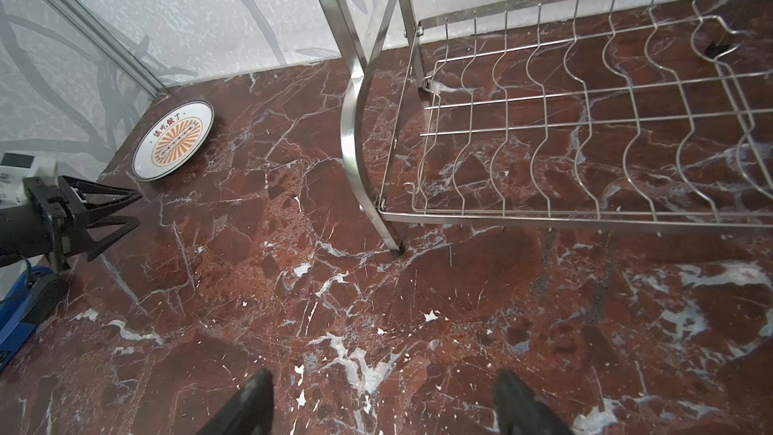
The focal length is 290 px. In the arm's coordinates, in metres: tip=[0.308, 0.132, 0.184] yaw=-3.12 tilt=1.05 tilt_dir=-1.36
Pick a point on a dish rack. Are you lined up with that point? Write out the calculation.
Dish rack: pixel (598, 123)
Where the gripper would land if it went straight down: (443, 396)
Error right in the image ≈ 0.193 m
Error up in the image ≈ 0.234 m
Image right, in the arm's axes = (cos(yaw), sin(yaw)) = (cos(-3.12), sin(-3.12)) = (-1.000, -0.022)
Image up, in the arm's axes = (-sin(yaw), cos(yaw)) = (0.022, -1.000)
Move = error right * image right + error up * image up = 0.193 * (-1.000, -0.022) + 0.234 * (0.022, -1.000) = (-0.188, -0.238) m
Goal = tip + move = (0.308, 0.132) + (-0.188, -0.238) = (0.120, -0.106) m
Length of the move = sqrt((-0.188)^2 + (-0.238)^2) = 0.303 m
Lined up (within 0.02 m)? 0.303 >= 0.02, so no
